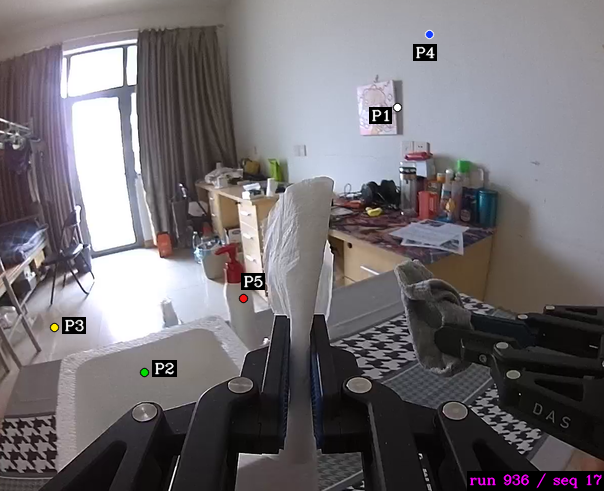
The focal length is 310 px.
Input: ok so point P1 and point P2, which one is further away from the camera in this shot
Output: point P1
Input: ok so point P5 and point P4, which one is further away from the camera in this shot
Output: point P4
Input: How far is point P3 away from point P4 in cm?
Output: 305.3cm
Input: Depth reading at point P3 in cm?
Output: 177.4cm
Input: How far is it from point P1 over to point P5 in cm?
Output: 142.6cm
